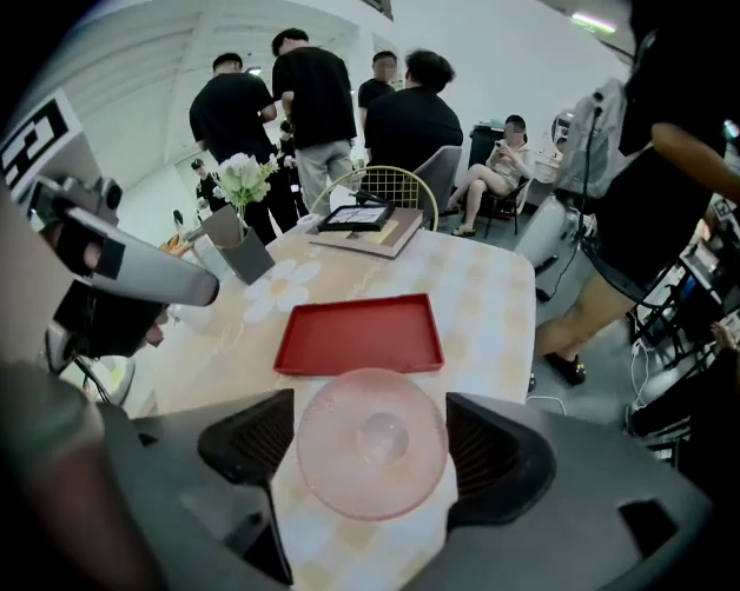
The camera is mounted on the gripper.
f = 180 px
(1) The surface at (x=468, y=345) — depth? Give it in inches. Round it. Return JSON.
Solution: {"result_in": 7}
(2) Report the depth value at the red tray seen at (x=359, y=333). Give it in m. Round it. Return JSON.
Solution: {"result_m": 0.22}
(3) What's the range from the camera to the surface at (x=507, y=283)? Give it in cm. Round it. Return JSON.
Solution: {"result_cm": 24}
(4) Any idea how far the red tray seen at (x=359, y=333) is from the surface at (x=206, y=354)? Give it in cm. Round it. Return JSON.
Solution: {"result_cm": 28}
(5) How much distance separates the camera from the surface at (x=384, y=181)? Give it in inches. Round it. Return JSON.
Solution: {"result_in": 28}
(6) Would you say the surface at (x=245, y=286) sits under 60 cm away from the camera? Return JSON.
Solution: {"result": true}
